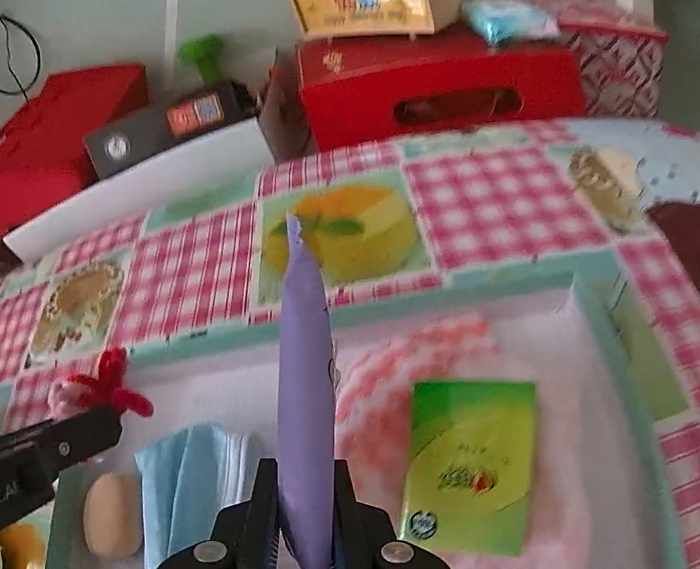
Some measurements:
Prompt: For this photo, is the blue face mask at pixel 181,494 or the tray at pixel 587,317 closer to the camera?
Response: blue face mask

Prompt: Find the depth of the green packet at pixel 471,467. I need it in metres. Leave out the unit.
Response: 0.133

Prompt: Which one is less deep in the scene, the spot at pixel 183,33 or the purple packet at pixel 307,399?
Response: purple packet at pixel 307,399

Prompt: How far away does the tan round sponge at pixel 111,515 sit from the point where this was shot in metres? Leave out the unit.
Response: 0.165

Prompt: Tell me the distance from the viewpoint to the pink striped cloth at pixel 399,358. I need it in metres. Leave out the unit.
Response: 0.174

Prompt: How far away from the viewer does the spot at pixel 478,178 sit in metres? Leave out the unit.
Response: 0.310

